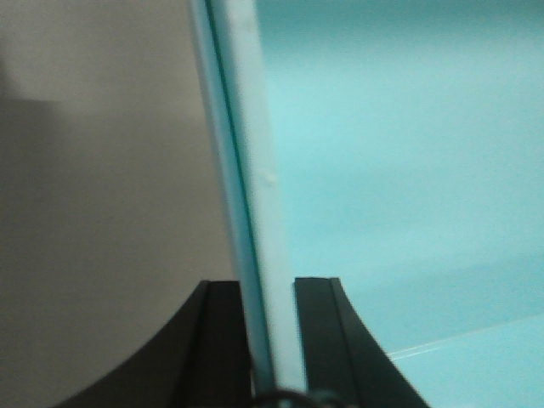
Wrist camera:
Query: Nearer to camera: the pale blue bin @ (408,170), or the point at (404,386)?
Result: The point at (404,386), by the look of it.
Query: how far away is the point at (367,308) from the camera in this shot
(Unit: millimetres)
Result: Its depth is about 212 millimetres.
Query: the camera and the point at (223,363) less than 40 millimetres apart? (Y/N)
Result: N
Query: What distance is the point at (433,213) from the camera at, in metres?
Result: Estimated at 0.212 metres.
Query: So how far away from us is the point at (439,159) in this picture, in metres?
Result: It's roughly 0.211 metres from the lens.
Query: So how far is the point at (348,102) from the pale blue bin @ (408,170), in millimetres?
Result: I get 46 millimetres.
